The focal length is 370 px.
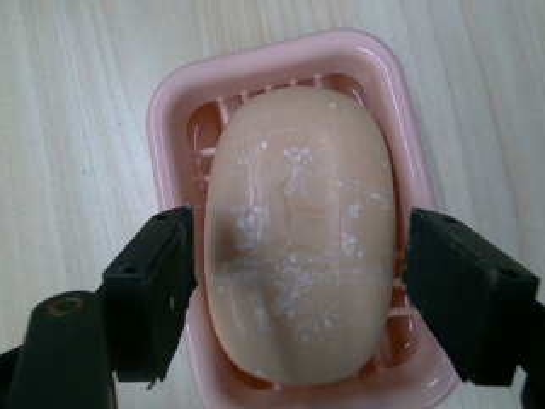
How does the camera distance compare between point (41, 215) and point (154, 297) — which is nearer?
point (154, 297)

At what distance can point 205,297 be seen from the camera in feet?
0.362

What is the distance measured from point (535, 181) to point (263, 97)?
0.110m

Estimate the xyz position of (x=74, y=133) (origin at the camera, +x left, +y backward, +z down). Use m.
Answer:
(0.086, -0.158, -0.031)

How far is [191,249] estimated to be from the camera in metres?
0.101

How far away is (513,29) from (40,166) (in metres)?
0.204

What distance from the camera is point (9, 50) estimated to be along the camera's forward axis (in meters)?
0.162

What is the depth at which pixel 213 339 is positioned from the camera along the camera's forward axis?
11.8 centimetres

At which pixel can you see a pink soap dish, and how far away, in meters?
[176, 103], 0.121 meters

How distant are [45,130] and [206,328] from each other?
115 mm

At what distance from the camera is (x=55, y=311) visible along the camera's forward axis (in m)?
0.062

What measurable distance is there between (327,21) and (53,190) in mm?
137

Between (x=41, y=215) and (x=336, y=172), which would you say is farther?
(x=41, y=215)

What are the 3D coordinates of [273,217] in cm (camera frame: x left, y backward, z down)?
(0.0, -10.5, 0.4)

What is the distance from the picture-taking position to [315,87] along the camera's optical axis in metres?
0.116

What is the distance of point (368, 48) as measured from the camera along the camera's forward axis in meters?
0.118

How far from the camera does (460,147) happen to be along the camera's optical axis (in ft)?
0.480

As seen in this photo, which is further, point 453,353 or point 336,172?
point 336,172
